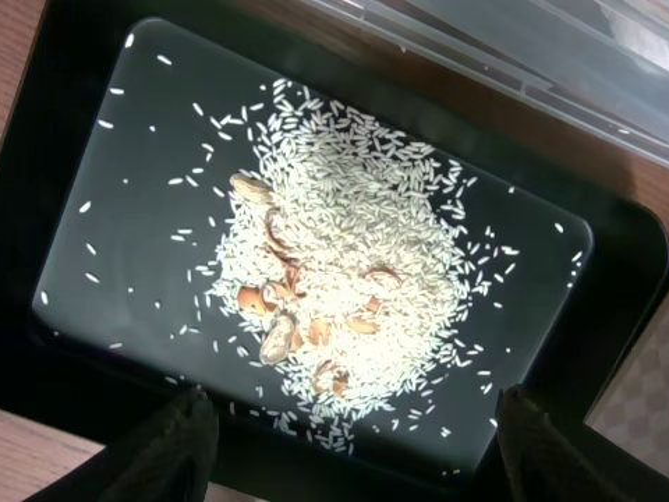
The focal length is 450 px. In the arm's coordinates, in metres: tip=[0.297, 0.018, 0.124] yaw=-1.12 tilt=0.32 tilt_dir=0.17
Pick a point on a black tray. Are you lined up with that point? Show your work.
Black tray: at (89, 398)
Going straight down, the gripper lands at: (326, 281)
Offset right in the image: about -0.111 m
Offset up in the image: about -0.053 m
Image right, in the arm's axes = (cos(yaw), sin(yaw)) = (cos(-1.12), sin(-1.12)) = (0.436, -0.900)
Image up, in the arm's axes = (-sin(yaw), cos(yaw)) = (0.900, 0.436)
Move = offset right * image right + offset up * image up = -0.111 * (0.436, -0.900) + (-0.053) * (0.900, 0.436) = (-0.096, 0.077) m
New position = tip + move = (0.297, 0.018) + (-0.096, 0.077) = (0.201, 0.095) m
Distance to move = sqrt((-0.096)^2 + 0.077^2) = 0.123 m
Lined up (within 0.02 m)? 0.123 >= 0.02, so no
